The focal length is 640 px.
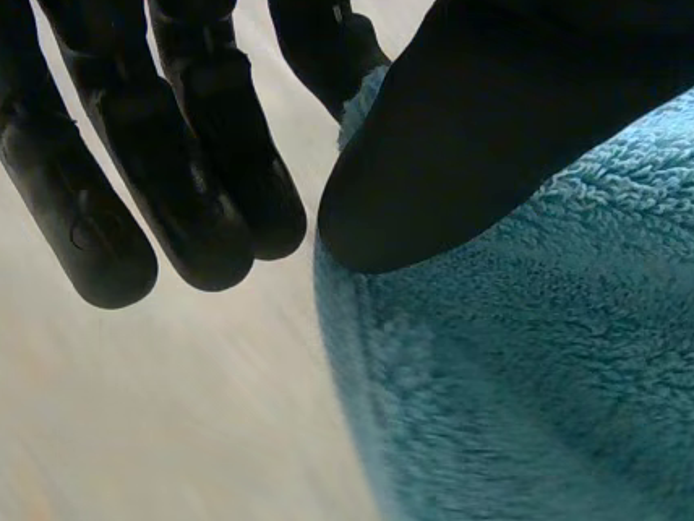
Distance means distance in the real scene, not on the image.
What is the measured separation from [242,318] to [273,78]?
0.331 m

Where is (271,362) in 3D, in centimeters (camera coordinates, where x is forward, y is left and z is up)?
(57.9, 7.0, -9.4)

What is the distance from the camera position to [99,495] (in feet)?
1.672

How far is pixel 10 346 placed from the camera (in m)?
0.588

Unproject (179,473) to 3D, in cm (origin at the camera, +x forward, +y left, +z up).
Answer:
(52.2, 14.3, -18.2)

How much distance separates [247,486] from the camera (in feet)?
1.695

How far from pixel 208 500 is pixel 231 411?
7.9 centimetres

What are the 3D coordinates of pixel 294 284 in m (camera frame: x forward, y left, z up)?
(0.624, 0.053, -0.024)

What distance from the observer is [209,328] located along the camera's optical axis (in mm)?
598

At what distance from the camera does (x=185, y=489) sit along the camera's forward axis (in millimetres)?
514

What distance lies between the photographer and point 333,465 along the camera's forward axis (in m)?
0.527

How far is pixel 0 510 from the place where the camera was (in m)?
0.501

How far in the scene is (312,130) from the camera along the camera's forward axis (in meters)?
0.740

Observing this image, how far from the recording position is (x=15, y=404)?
554 millimetres

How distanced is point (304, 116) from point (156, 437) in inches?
15.92
